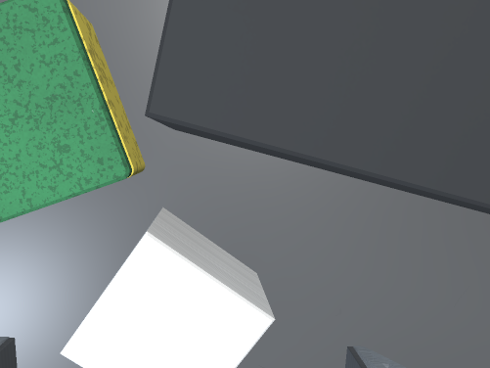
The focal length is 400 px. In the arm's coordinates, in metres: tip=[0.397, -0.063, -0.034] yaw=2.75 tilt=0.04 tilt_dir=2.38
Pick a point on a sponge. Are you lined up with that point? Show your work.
Sponge: pixel (10, 119)
Where the gripper would land: (188, 301)
Gap right in the picture: about -0.050 m
Gap up in the picture: about 0.069 m
Picture right, in the arm's axes = (cos(yaw), sin(yaw)) = (cos(2.75), sin(2.75)) = (-0.924, 0.382)
Picture up, in the arm's axes = (-sin(yaw), cos(yaw)) = (-0.382, -0.924)
Move = gap right * picture right + gap up * picture up = -0.050 * (-0.924, 0.382) + 0.069 * (-0.382, -0.924) = (0.020, -0.083) m
Target = tip + move = (0.397, -0.063) + (0.020, -0.083) = (0.417, -0.146) m
Length of the move = sqrt(0.020^2 + (-0.083)^2) = 0.085 m
Lined up (within 0.02 m)? 0.085 >= 0.02, so no
